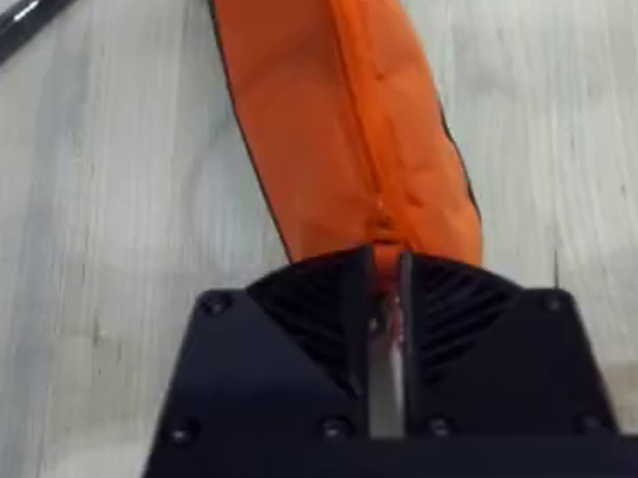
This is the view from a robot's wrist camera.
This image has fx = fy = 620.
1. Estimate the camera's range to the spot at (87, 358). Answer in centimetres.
Approximately 29.7 centimetres
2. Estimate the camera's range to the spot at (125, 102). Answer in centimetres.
Approximately 31.7 centimetres
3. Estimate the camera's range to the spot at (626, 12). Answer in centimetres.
Approximately 29.8 centimetres
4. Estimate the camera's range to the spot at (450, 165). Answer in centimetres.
Approximately 22.7 centimetres
